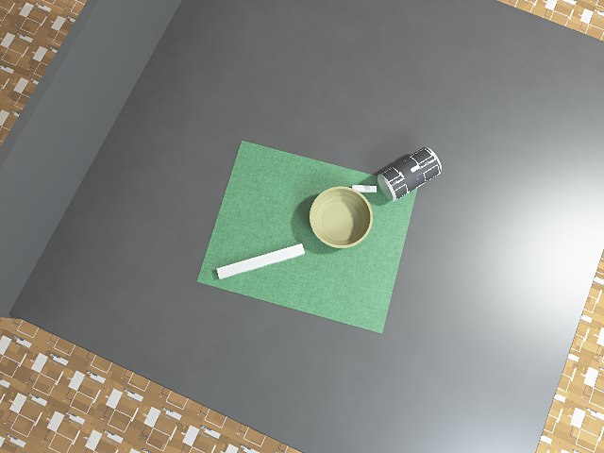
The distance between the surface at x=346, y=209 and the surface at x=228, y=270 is 28 centimetres.
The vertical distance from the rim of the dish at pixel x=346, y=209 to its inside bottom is 4 centimetres.
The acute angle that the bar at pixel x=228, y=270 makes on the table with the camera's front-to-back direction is 74 degrees.
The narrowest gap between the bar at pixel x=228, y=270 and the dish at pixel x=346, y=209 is 4 centimetres.
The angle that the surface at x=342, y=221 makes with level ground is 0 degrees.
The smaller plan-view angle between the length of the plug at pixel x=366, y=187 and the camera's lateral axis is 2 degrees.
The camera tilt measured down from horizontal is 78 degrees.
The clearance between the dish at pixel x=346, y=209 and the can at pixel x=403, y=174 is 5 centimetres.
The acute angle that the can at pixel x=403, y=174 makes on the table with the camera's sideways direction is 32 degrees.
